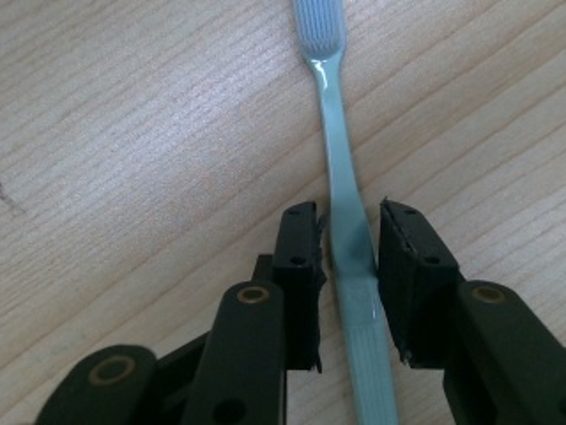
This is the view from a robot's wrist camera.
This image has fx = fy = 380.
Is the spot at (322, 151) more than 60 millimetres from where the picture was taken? yes
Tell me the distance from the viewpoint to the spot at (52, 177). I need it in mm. 112 millimetres
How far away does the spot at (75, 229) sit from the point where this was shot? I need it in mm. 115 millimetres
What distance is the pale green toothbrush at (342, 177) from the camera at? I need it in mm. 104 millimetres
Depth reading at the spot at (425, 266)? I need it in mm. 70 millimetres
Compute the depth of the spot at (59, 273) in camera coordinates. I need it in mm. 118 millimetres
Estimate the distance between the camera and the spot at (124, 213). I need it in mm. 114 millimetres
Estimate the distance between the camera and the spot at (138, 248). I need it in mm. 116 millimetres
